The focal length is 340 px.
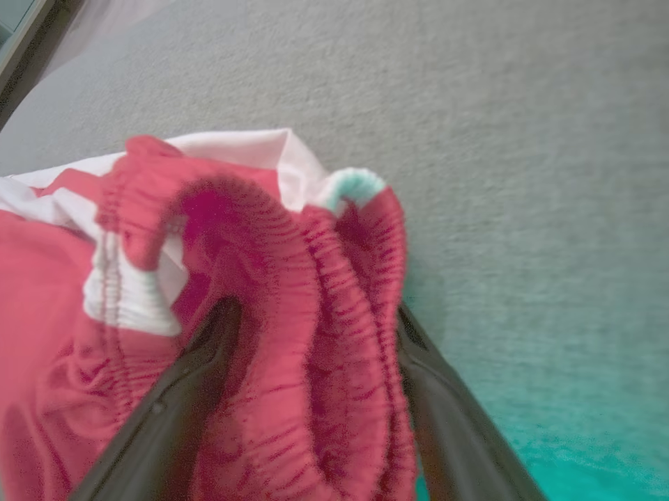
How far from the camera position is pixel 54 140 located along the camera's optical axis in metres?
0.24

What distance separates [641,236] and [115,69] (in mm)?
298

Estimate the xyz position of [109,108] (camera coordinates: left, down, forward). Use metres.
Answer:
(0.142, -0.091, 0.210)

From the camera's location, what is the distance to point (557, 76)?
0.314 ft

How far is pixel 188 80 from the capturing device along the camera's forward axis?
178 millimetres

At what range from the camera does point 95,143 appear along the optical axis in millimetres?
200

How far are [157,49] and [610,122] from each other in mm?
241

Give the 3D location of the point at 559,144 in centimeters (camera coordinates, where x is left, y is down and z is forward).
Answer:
(-5.4, -2.6, 8.9)

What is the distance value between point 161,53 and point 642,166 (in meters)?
0.24

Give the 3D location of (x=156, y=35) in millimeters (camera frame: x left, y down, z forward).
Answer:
(120, -146, 230)

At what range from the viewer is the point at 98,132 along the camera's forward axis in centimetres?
20.4

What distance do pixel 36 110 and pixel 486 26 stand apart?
0.38m

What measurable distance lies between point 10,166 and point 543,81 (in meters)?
0.37

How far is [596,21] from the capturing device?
97mm

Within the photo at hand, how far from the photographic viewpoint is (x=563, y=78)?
9.5 cm

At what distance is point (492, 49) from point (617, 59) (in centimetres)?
3.1

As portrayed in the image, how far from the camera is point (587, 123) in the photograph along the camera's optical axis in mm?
88

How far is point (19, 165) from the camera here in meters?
0.25
